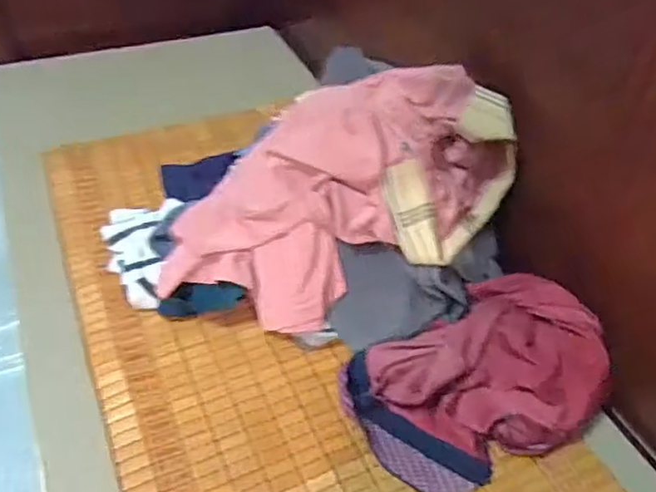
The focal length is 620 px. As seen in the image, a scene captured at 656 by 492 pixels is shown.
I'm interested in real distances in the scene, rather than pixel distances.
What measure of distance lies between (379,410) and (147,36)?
3.442 feet

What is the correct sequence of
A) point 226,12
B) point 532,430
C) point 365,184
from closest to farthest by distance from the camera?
point 532,430 < point 365,184 < point 226,12

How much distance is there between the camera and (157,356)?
29.18 inches

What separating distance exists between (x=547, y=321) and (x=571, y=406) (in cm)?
9.4

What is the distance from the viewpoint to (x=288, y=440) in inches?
26.23

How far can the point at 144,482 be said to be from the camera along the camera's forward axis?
0.62 metres

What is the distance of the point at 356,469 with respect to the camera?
2.125 ft

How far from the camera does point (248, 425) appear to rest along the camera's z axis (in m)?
0.68

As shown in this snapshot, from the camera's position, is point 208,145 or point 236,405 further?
point 208,145

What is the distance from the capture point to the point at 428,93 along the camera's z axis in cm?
72.4

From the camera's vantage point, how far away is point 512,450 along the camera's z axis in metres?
0.66

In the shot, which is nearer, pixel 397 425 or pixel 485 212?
pixel 397 425

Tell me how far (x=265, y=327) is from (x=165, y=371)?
4.95 inches

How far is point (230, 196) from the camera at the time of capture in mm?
792

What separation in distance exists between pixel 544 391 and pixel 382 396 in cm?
17.4

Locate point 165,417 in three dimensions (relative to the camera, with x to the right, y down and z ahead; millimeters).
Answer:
(-176, 186, 680)

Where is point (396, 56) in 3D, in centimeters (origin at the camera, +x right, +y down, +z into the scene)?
(10.3, -28.7, 94.6)

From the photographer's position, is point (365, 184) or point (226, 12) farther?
point (226, 12)

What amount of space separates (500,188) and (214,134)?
1.727 feet

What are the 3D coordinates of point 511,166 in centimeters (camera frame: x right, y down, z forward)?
(22.2, -9.6, 74.9)

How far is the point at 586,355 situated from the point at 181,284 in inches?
18.49

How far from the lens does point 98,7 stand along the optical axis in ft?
4.30

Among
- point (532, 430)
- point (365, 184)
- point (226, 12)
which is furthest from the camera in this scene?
point (226, 12)
